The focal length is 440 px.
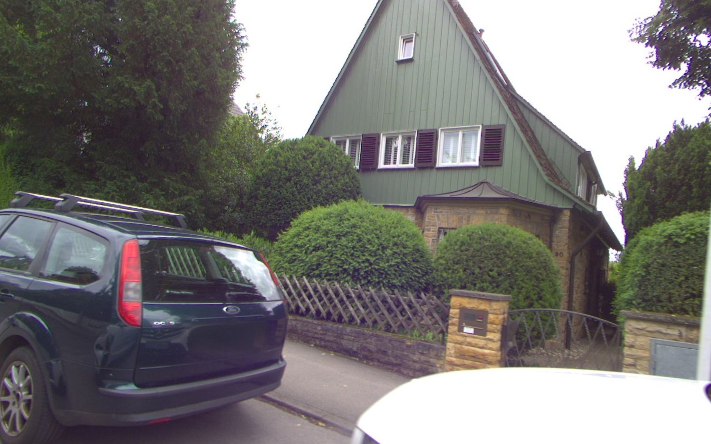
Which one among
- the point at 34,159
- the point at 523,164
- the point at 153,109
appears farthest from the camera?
the point at 34,159

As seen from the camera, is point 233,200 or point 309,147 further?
point 233,200

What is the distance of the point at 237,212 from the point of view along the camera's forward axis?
15.0m

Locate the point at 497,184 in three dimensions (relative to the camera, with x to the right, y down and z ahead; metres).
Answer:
(3.62, -0.91, 11.19)

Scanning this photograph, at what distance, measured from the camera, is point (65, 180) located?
1172cm

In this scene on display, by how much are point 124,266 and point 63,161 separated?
1064 cm

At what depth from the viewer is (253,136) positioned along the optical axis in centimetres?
1525

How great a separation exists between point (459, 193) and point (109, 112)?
829 cm

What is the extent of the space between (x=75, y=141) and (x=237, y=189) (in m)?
4.33

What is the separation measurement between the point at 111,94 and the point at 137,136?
1.13 m

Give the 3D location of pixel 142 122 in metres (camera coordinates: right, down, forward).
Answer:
(-5.22, -2.34, 11.36)

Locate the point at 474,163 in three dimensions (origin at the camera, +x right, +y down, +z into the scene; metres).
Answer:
(3.15, -1.46, 11.64)

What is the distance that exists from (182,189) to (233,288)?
326 inches

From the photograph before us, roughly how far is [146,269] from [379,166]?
1072 cm

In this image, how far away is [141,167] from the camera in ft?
38.6

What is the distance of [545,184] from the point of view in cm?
1052

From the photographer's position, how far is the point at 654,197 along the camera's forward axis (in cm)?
1305

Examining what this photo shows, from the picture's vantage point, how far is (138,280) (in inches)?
113

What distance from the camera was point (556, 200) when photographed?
33.8 feet

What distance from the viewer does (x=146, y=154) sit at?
11.2 m

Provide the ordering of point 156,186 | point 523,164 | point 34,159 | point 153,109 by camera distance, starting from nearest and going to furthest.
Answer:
point 153,109 < point 523,164 < point 156,186 < point 34,159

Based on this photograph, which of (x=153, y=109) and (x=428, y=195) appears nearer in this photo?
(x=153, y=109)
